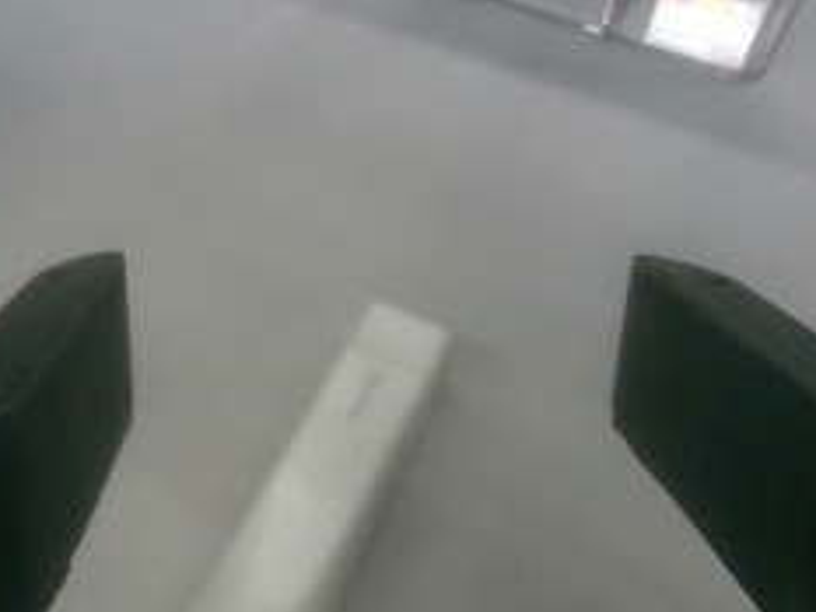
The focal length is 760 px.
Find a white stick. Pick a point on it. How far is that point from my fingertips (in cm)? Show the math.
Where the fingertips would meet: pixel (363, 293), depth: about 11.2 cm
White stick: pixel (320, 501), depth: about 13.2 cm
Ahead = object depth - fingertip depth = 13.2 - 11.2 = 2.0 cm
Right of the fingertips: about -0.6 cm
Down from the fingertips: about 3.8 cm
Straight-line distance = sqrt(ahead^2 + right^2 + down^2) = sqrt(2.0^2 + (-0.6)^2 + 3.8^2) = 4.3 cm
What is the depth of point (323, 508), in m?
0.132
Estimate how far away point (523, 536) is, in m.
0.147
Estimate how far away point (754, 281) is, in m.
0.173
